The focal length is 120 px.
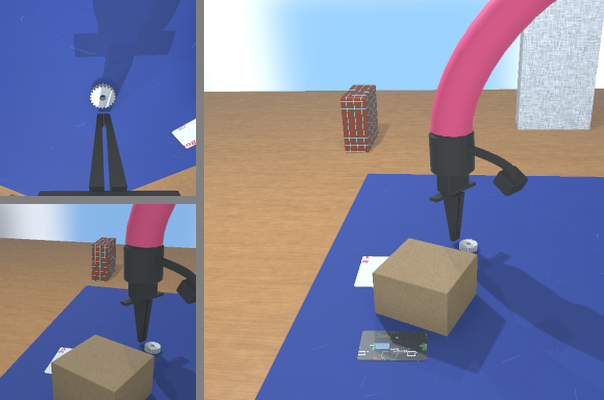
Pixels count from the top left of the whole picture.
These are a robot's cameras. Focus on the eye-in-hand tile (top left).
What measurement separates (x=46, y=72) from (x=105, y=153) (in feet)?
0.536

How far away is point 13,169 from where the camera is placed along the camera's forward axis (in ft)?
0.761

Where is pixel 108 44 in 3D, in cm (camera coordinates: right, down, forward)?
(1.1, -5.6, 12.2)

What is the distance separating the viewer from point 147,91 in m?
0.148

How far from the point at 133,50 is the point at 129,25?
2.4 centimetres

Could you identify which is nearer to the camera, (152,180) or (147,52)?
(147,52)

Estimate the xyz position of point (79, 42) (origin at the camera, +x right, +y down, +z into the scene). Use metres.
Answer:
(-0.019, -0.058, 0.120)

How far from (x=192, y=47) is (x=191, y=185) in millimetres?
2437

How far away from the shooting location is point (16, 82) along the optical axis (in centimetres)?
14.2

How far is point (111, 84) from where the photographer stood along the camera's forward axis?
0.143 m

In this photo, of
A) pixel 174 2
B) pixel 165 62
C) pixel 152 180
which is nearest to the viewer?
pixel 174 2

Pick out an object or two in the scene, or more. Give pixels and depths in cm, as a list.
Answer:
- gear (104, 100): 14.4 cm

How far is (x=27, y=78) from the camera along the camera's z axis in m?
0.140

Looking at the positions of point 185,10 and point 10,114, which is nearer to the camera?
point 185,10

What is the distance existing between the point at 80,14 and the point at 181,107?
0.168 m

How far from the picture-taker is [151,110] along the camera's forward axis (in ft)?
0.530

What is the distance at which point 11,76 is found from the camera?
13.9cm

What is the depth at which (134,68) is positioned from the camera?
0.134 meters
